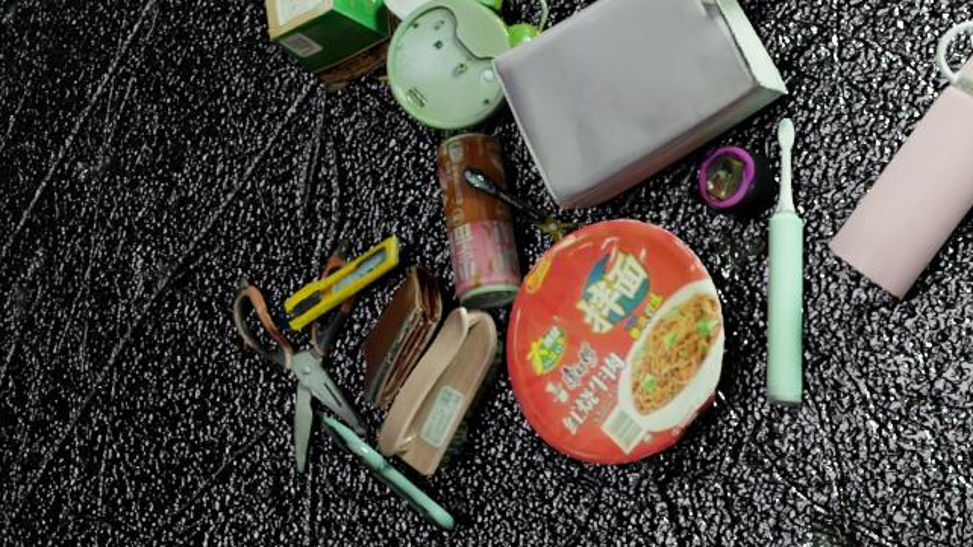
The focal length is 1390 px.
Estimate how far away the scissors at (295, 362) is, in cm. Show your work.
Edges: (233, 301), (305, 470)
Real size parallel to the image plane ≈ 17.4 cm
Apparent size = √((305 - 233)² + (470 - 301)²) = 184 px
Depth = focal length · real size / apparent size = 1390 · 17.4 / 184 = 131.4 cm
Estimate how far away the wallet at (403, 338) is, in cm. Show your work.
Edges: (436, 277), (362, 395)
Real size parallel to the image plane ≈ 12.2 cm
Apparent size = √((436 - 362)² + (395 - 277)²) = 139 px
Depth = focal length · real size / apparent size = 1390 · 12.2 / 139 = 122.0 cm
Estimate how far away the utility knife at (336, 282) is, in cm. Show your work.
Edges: (286, 320), (398, 243)
Real size parallel to the image plane ≈ 12.6 cm
Apparent size = √((398 - 286)² + (320 - 243)²) = 136 px
Depth = focal length · real size / apparent size = 1390 · 12.6 / 136 = 128.8 cm
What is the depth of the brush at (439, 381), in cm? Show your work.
Edges: (487, 312), (403, 461)
Real size parallel to the image plane ≈ 14.6 cm
Apparent size = √((487 - 403)² + (461 - 312)²) = 171 px
Depth = focal length · real size / apparent size = 1390 · 14.6 / 171 = 118.7 cm
